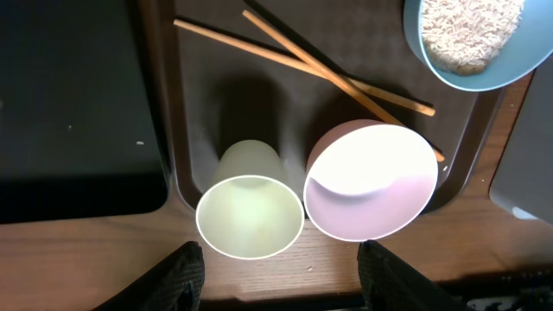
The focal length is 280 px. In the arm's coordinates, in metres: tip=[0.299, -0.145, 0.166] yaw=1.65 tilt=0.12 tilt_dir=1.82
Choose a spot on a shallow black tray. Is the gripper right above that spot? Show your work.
Shallow black tray: pixel (238, 98)
Spot straight below the gripper: (255, 111)
Gap right in the picture ≈ -0.014 m
Gap up in the picture ≈ 0.012 m
Picture right, in the arm's axes = (cos(yaw), sin(yaw)) = (cos(1.65), sin(1.65)) = (-0.079, 0.997)
Picture up, in the arm's axes = (-sin(yaw), cos(yaw)) = (-0.997, -0.079)
Move = gap right * picture right + gap up * picture up = -0.014 * (-0.079, 0.997) + 0.012 * (-0.997, -0.079) = (-0.011, -0.015) m
Target = tip + move = (0.299, -0.145) + (-0.011, -0.015) = (0.288, -0.160) m
Distance to move = sqrt((-0.011)^2 + (-0.015)^2) = 0.019 m
Lined up (within 0.02 m)? 0.019 < 0.02, so yes
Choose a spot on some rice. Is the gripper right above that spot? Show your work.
Rice: pixel (469, 26)
Spot straight below the gripper: (255, 111)
Gap right in the picture ≈ 0.173 m
Gap up in the picture ≈ 0.073 m
Picture right, in the arm's axes = (cos(yaw), sin(yaw)) = (cos(1.65), sin(1.65)) = (-0.079, 0.997)
Picture up, in the arm's axes = (-sin(yaw), cos(yaw)) = (-0.997, -0.079)
Move = gap right * picture right + gap up * picture up = 0.173 * (-0.079, 0.997) + 0.073 * (-0.997, -0.079) = (-0.086, 0.167) m
Target = tip + move = (0.299, -0.145) + (-0.086, 0.167) = (0.213, 0.022) m
Distance to move = sqrt((-0.086)^2 + 0.167^2) = 0.188 m
Lined up (within 0.02 m)? 0.188 >= 0.02, so no
